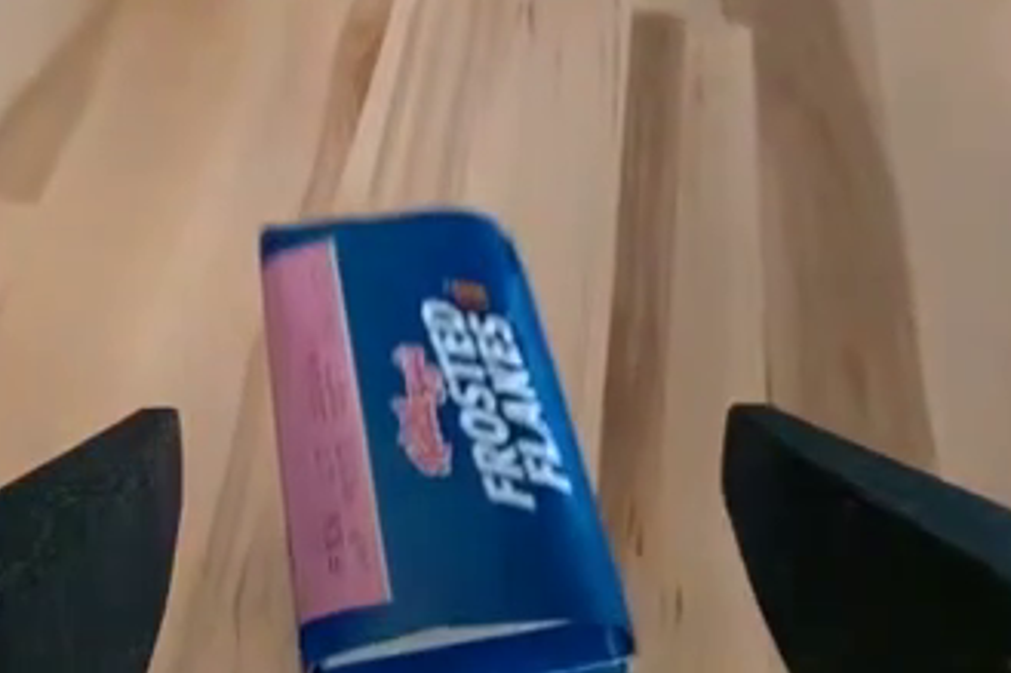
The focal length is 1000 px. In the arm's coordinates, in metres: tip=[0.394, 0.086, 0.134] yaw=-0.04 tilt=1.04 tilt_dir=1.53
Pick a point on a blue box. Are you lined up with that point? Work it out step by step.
Blue box: at (425, 502)
Going straight down, the gripper lands at: (456, 517)
Offset right in the image ~ -0.004 m
Offset up in the image ~ 0.002 m
Image right, in the arm's axes = (cos(yaw), sin(yaw)) = (cos(-0.04), sin(-0.04)) = (0.999, -0.040)
Image up, in the arm's axes = (-sin(yaw), cos(yaw)) = (0.040, 0.999)
Move = offset right * image right + offset up * image up = -0.004 * (0.999, -0.040) + 0.002 * (0.040, 0.999) = (-0.004, 0.002) m
Target = tip + move = (0.394, 0.086) + (-0.004, 0.002) = (0.390, 0.088) m
Distance to move = sqrt((-0.004)**2 + 0.002**2) = 0.004 m
Lined up (within 0.02 m)? 0.004 < 0.02, so yes
